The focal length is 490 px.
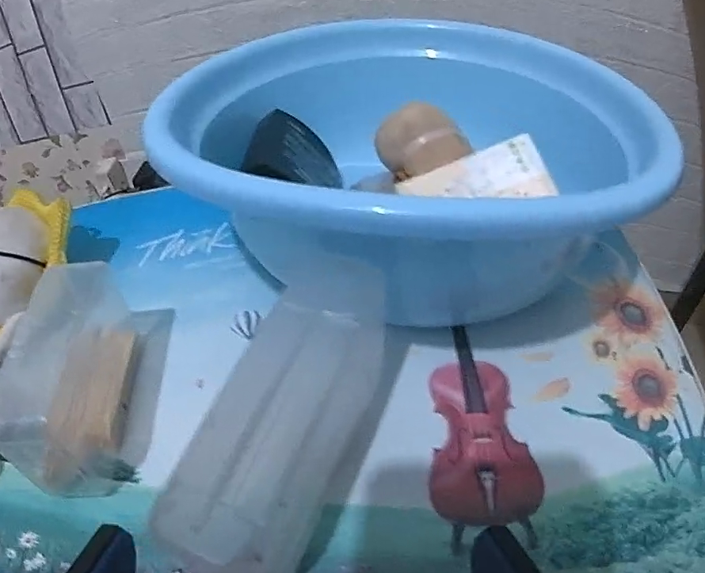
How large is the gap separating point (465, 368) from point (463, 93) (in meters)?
0.202

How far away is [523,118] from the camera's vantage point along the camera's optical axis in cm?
29.4

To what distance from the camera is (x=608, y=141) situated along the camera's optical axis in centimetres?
23.1

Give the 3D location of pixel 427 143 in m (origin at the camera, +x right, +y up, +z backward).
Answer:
(0.036, 0.070, -0.227)

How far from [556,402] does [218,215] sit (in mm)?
229

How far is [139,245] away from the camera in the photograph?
11.58 inches

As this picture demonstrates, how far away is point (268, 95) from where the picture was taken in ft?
0.963

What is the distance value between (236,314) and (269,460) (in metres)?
0.122

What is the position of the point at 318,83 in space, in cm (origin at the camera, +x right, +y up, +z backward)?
(-2.0, 14.0, -31.2)

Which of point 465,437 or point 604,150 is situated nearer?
point 465,437

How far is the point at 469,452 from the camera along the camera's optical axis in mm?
179

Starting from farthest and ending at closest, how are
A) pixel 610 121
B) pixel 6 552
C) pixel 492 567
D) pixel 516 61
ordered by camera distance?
1. pixel 516 61
2. pixel 610 121
3. pixel 6 552
4. pixel 492 567

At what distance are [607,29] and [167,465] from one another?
75.4cm

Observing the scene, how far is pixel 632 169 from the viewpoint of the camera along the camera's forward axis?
196mm

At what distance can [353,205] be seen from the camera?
13.3 centimetres

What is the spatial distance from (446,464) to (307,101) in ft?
0.804

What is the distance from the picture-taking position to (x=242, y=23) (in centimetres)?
63.2

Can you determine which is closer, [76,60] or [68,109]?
[76,60]

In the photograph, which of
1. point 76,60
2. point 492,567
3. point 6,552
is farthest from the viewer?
point 76,60

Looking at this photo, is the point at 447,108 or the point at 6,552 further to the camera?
the point at 447,108

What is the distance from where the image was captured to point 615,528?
0.493 feet

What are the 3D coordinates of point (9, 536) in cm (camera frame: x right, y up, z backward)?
(-15.2, -10.2, -15.3)

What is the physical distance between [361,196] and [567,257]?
101 mm
